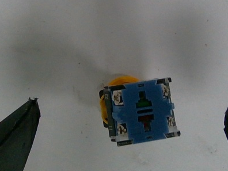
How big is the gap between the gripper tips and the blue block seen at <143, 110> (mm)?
Approximately 19 millimeters.
